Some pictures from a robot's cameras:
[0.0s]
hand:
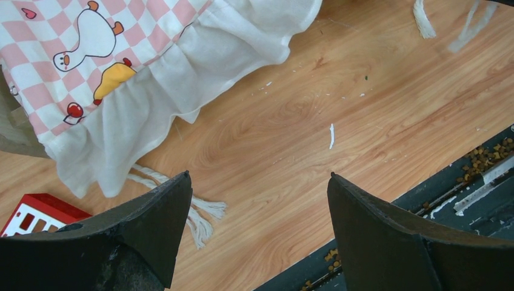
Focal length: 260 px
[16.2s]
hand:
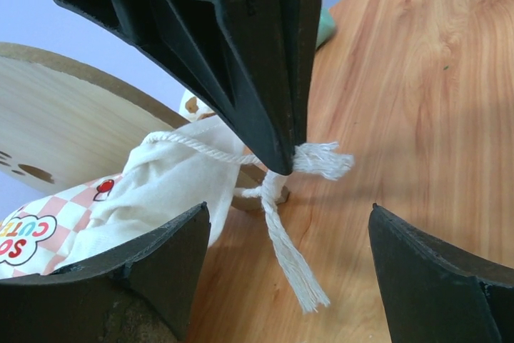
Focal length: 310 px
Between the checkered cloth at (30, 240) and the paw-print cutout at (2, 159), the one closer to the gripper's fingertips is the checkered cloth.
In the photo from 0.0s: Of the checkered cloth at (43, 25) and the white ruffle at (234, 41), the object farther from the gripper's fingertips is the checkered cloth.
